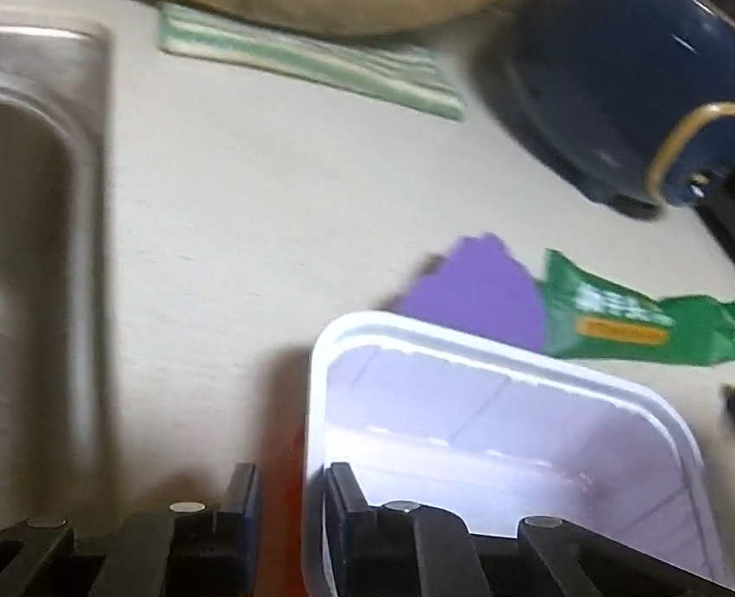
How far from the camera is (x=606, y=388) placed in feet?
0.732

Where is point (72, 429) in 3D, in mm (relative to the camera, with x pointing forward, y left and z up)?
(219, 111, -50)

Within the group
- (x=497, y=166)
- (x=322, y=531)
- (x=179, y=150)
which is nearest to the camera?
(x=322, y=531)

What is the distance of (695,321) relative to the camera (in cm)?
38.0

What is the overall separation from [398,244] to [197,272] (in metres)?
0.115

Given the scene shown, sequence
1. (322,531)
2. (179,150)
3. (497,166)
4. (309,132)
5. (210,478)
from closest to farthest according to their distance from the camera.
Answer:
(322,531)
(210,478)
(179,150)
(309,132)
(497,166)

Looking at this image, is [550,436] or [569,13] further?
[569,13]

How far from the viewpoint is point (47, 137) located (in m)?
0.335

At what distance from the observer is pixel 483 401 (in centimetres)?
21.8

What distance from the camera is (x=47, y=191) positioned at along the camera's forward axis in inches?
13.63

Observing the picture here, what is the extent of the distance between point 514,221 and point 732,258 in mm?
302

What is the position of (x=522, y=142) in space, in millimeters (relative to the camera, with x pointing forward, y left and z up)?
(502, -129, 127)

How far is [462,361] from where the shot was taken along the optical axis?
20.5cm

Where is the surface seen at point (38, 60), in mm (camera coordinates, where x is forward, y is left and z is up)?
(350, 207, 156)

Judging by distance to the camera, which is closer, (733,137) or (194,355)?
(194,355)

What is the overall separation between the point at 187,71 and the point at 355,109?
0.382 ft

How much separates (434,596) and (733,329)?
41.1 centimetres

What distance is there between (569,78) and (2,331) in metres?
0.447

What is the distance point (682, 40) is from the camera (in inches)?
14.66

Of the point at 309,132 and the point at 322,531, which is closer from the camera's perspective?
the point at 322,531

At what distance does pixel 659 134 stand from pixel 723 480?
0.235 meters

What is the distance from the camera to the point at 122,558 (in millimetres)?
78

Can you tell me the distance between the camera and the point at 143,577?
7.3cm
